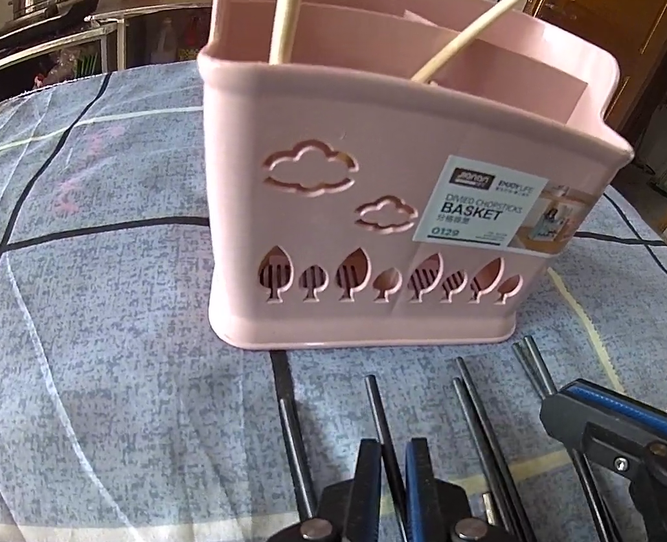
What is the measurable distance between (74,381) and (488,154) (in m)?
0.166

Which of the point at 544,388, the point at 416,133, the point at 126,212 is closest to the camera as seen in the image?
the point at 416,133

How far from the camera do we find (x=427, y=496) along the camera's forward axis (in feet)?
0.259

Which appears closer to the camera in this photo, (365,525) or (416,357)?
(365,525)

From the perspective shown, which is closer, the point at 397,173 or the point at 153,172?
the point at 397,173

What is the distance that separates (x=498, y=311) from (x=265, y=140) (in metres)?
0.125

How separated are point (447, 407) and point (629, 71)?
5.845ft

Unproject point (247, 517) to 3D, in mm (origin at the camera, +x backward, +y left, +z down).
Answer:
(-107, 30, 76)

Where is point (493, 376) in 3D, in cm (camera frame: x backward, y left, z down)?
(-16.1, -7.0, 4.5)

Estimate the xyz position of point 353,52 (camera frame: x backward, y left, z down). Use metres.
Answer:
(-0.123, -0.004, -0.076)

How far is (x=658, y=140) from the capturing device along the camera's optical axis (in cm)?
245.8

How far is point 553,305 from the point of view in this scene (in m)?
0.199

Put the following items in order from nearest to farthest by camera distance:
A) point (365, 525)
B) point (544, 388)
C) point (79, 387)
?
point (365, 525)
point (79, 387)
point (544, 388)

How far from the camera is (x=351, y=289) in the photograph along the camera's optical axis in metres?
0.150

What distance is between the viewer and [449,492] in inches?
3.28

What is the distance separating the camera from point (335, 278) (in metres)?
0.143

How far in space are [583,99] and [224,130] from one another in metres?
0.141

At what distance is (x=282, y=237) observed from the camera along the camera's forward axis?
0.416 feet

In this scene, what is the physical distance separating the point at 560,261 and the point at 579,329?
5.9 cm

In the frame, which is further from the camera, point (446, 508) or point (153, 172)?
point (153, 172)

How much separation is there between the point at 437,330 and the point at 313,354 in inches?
2.17

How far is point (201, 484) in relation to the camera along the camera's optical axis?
0.112 m

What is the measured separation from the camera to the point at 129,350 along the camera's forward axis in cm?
14.3
